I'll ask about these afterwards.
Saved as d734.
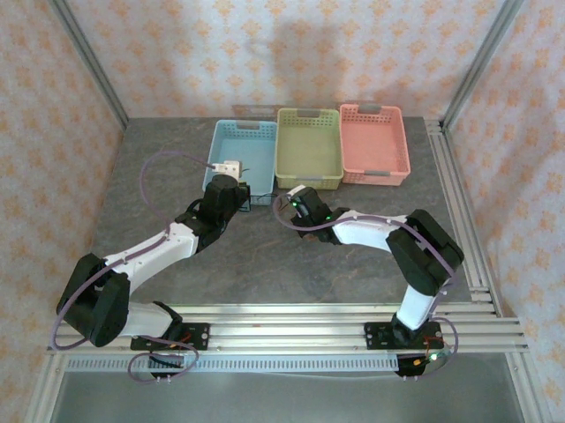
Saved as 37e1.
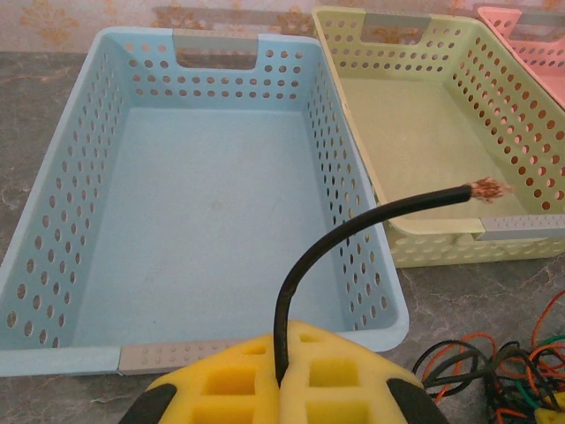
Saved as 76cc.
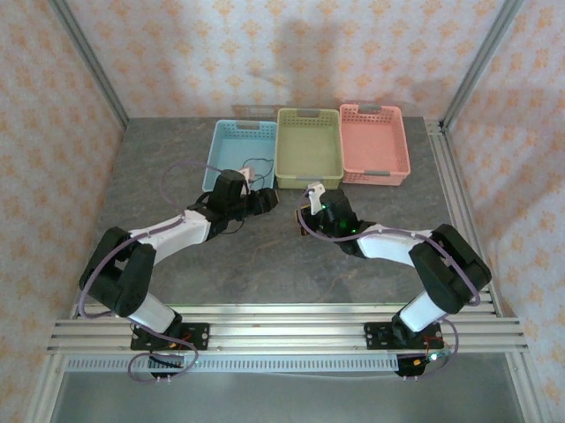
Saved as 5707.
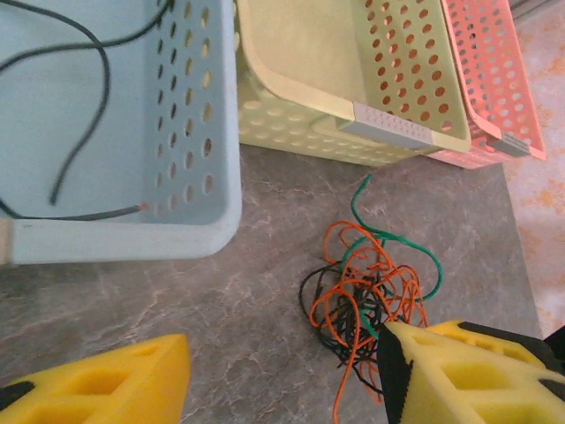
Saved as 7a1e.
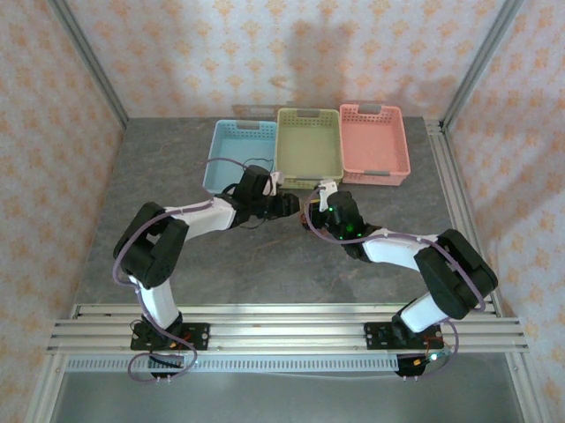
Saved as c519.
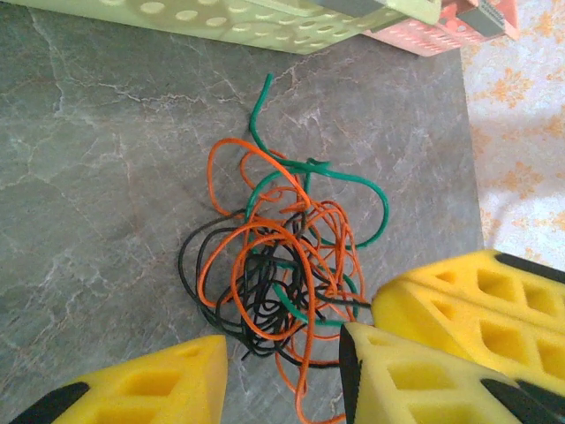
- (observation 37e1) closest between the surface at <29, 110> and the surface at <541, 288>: The surface at <541, 288>
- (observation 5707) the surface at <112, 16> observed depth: 0.192 meters
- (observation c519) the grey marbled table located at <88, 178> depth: 0.132 meters
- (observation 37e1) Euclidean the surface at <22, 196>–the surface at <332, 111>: 0.277 meters
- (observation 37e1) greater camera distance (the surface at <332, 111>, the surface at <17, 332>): The surface at <332, 111>
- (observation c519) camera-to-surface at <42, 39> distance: 0.123 meters
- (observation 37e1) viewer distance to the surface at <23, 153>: 0.324 meters
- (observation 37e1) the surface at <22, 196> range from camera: 0.296 meters
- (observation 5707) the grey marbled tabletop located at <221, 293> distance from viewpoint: 0.204 meters
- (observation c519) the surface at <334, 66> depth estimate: 0.251 meters
